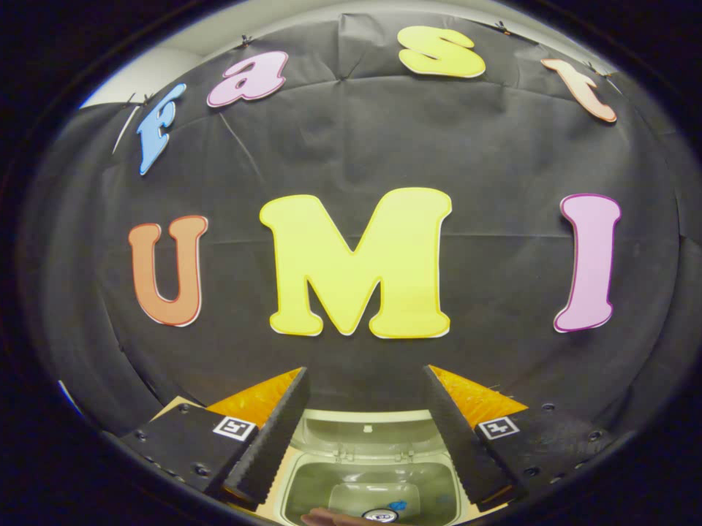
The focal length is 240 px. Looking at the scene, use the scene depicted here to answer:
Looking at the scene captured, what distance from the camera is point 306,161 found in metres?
0.40

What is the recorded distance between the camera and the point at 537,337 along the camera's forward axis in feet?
1.05

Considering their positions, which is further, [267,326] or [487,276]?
[267,326]

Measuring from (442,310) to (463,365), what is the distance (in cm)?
14.2

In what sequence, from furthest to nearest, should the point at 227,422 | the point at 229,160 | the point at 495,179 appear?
the point at 229,160, the point at 495,179, the point at 227,422

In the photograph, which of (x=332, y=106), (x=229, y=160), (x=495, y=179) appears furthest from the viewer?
(x=229, y=160)

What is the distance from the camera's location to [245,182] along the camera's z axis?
0.42 m

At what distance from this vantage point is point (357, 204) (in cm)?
39.2

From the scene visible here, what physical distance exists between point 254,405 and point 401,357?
371 mm

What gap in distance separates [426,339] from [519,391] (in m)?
0.30

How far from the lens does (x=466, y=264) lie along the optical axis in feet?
1.18

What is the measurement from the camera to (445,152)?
34.7 centimetres

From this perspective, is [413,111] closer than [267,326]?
Yes

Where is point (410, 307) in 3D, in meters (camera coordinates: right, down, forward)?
(0.103, 0.089, 0.391)

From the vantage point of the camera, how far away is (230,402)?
0.09 meters

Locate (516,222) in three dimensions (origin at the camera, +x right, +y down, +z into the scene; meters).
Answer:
(0.283, -0.083, 0.323)

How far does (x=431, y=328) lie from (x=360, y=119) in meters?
0.47

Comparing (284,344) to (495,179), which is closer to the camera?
(495,179)

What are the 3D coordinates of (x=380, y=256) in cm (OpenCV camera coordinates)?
(5.0, -1.3, 39.2)

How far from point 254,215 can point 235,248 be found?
0.08 metres

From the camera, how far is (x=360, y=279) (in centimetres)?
40.3

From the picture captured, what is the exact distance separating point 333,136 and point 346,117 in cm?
5.4

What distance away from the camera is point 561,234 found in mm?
285
